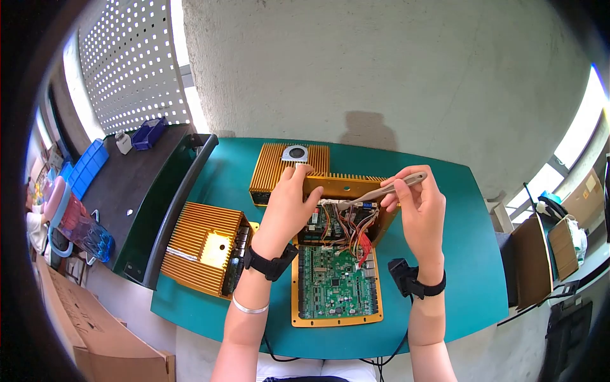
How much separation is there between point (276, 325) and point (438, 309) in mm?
291

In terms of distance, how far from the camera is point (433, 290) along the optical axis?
22.7 centimetres

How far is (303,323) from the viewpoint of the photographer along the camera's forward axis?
318mm

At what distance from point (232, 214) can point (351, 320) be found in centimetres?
32.2

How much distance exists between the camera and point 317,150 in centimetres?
50.1

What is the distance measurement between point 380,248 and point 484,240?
383 mm

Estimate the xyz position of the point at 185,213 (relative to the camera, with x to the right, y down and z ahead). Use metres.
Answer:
(-0.311, 0.034, 0.361)

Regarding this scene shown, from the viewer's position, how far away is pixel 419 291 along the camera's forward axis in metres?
0.238

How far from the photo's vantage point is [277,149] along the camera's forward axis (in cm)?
48.8

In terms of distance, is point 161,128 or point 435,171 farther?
point 435,171

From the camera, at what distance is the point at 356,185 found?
346 mm

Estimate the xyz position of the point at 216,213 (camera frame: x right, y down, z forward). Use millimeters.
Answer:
(-226, 31, 369)

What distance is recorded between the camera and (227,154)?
1.846 ft

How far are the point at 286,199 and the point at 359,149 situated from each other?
17.64 inches

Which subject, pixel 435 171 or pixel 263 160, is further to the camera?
pixel 435 171

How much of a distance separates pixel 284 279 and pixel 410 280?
0.239 m

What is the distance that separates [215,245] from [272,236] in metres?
0.178

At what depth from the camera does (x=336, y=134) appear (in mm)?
606

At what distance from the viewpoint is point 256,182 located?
0.430 m

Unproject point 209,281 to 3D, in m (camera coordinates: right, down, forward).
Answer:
(-0.207, 0.151, 0.291)
